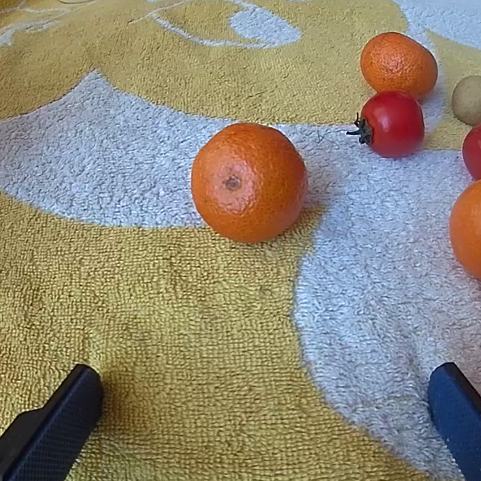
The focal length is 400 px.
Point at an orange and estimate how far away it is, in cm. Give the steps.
Pixel: (246, 174)
Edges: (214, 136), (284, 231)
Apparent size = √((284 − 214)² + (231 − 136)²) = 118 px
Actual size ≈ 3.8 cm
Depth = focal length × actual size ÷ apparent size = 400 × 3.8 ÷ 118 = 12.9 cm
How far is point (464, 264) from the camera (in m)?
0.12
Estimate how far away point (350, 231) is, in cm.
14.3
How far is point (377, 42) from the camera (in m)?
0.17
